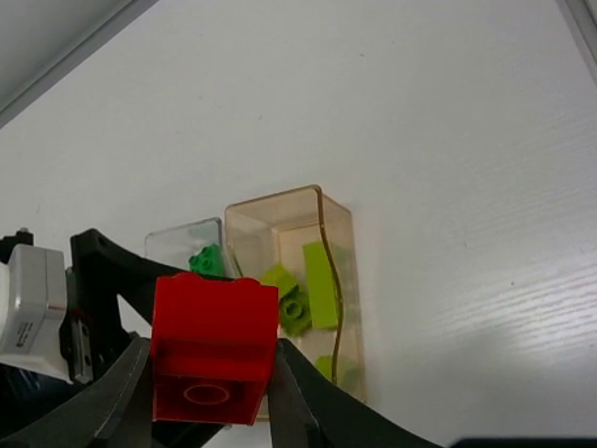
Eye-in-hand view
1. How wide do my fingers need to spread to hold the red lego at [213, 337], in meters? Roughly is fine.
0.03 m
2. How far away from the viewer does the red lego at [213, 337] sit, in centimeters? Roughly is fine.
13 cm
